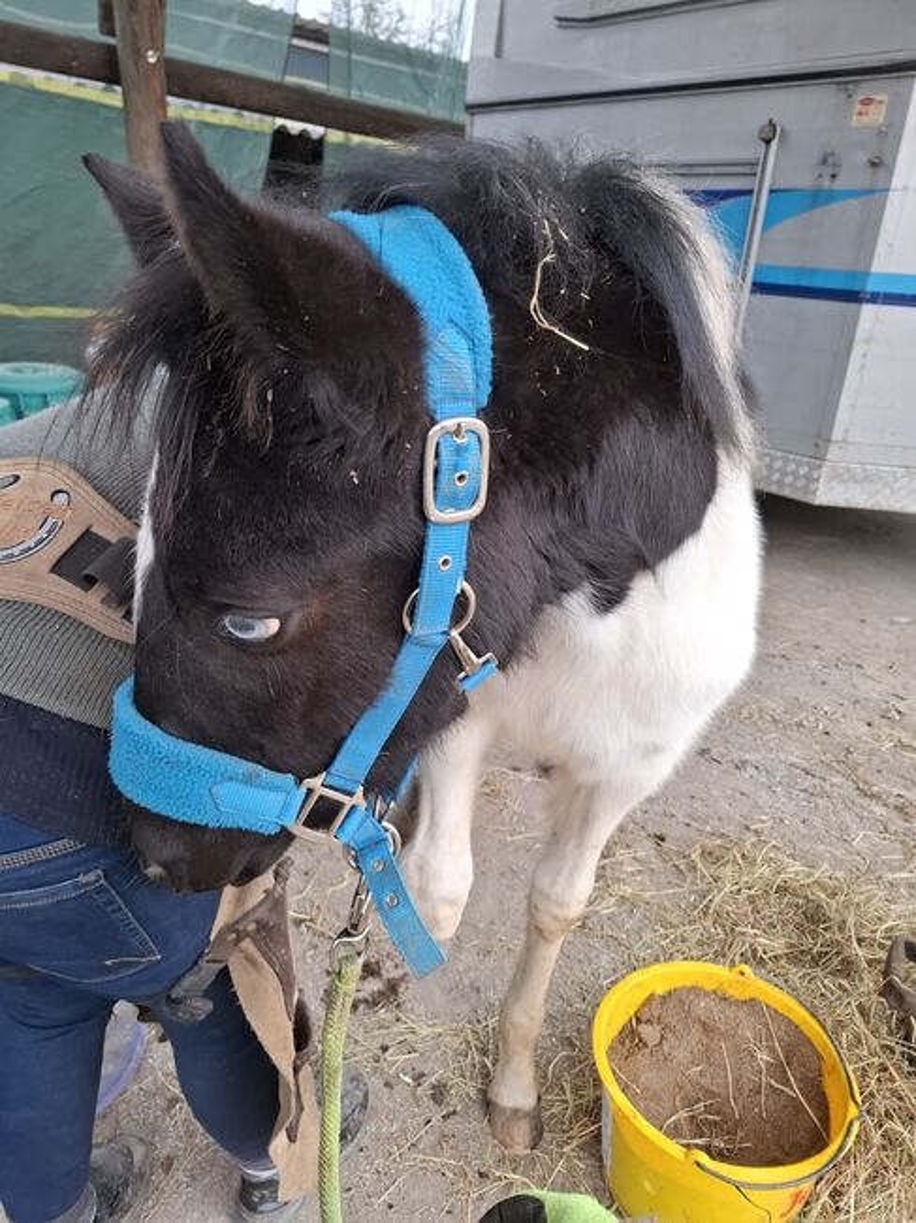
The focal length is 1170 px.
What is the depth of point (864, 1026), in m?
1.464
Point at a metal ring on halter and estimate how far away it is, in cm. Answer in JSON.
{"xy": [454, 627], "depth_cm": 79.8}
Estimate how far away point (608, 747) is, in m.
1.122
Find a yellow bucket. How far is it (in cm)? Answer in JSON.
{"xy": [689, 1169], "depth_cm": 114.0}
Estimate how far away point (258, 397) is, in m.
0.713
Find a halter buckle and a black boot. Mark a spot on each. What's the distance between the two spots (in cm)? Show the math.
Halter buckle: pixel (429, 469), depth ≈ 74.8 cm
Black boot: pixel (269, 1184), depth ≈ 121.0 cm
Offset across the image ≈ 70.5 cm
Depth offset = 121.0 − 74.8 = 46.2 cm
Straight-line distance = √(offset across the image² + depth offset²) = √(70.5² + 46.2²) = 84.3 cm
